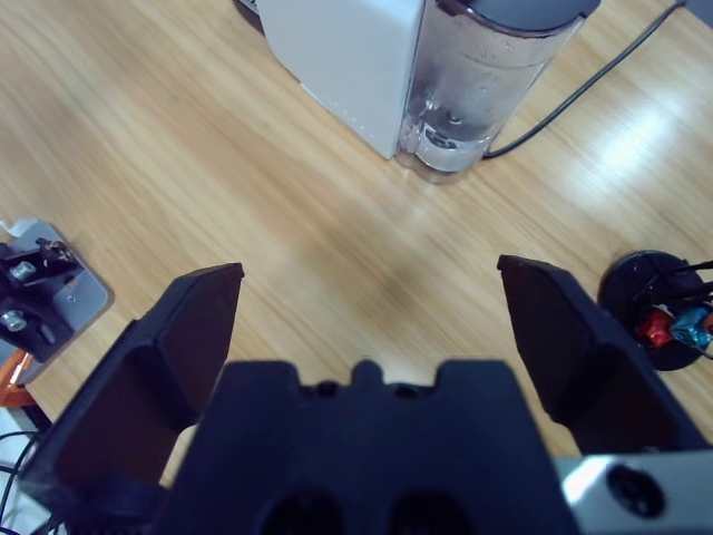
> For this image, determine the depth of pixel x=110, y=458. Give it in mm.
Approx. 63 mm
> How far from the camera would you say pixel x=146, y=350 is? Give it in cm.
Approx. 7.4 cm
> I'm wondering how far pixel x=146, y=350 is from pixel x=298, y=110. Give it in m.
Approx. 0.325 m
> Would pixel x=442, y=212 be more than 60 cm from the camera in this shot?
No
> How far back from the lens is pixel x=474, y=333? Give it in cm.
Approx. 29.8 cm
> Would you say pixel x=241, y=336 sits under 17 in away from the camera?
Yes
